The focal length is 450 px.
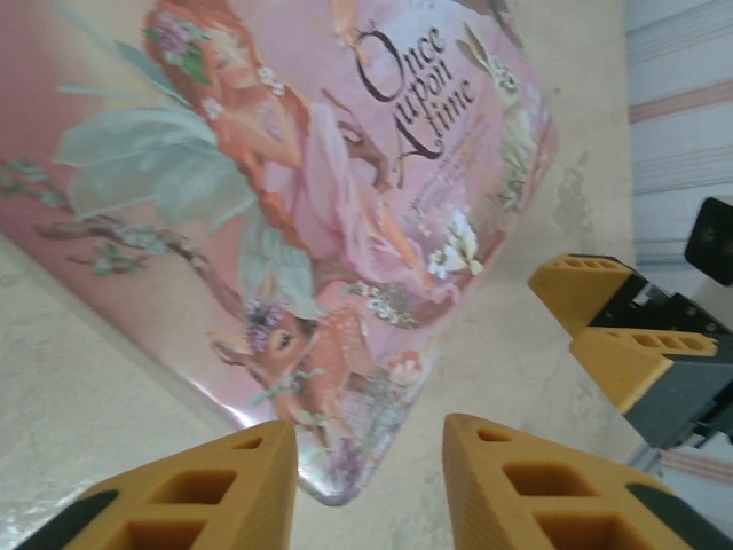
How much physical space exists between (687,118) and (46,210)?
76.4 cm

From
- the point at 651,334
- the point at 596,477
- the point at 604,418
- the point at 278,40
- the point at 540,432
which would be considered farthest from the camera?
the point at 604,418

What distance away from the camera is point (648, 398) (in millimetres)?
210

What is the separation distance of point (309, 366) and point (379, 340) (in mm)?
34

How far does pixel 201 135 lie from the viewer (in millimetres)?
128

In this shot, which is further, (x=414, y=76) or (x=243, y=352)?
(x=414, y=76)

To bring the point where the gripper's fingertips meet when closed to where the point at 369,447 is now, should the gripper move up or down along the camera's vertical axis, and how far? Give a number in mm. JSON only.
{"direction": "down", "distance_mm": 32}

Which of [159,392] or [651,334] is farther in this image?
[651,334]

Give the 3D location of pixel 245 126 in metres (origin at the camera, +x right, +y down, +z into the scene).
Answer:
(-0.036, -0.045, 0.137)

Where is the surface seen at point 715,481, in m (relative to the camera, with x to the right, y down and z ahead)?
(0.505, 0.300, 0.633)

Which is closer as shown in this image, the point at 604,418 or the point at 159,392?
the point at 159,392

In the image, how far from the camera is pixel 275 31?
0.145 m

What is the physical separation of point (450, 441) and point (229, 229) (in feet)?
0.285

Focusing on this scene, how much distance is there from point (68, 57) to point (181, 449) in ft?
0.548

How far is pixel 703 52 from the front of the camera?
0.599 meters

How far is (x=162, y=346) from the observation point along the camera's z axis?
0.119 meters

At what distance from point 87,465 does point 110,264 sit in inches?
4.61

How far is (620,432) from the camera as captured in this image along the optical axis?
1.873 ft

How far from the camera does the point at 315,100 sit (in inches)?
6.12

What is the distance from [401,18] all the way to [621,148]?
0.523m

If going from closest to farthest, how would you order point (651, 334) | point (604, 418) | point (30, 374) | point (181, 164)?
point (181, 164)
point (30, 374)
point (651, 334)
point (604, 418)

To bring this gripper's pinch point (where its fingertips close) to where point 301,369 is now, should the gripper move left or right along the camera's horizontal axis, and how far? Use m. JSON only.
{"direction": "left", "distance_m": 0.021}

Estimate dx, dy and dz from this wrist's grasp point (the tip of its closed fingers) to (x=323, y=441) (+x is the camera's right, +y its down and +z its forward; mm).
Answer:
(-14, 25, 61)

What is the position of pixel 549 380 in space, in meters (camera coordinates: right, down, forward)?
(0.187, 0.108, 0.443)

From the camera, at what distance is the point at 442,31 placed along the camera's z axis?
7.92 inches

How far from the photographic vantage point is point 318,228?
0.156 metres

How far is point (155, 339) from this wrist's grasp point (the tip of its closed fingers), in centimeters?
6.3
